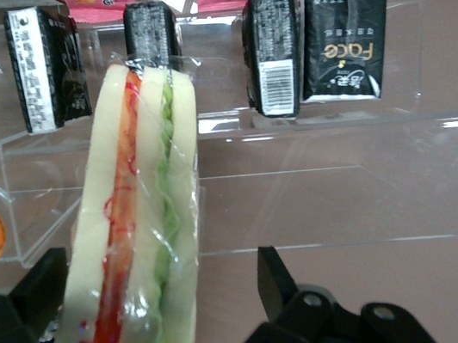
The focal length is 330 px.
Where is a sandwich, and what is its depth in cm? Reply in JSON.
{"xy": [133, 267], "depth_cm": 12.3}
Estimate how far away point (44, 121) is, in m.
0.202
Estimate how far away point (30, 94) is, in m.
0.199
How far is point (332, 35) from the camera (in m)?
0.211
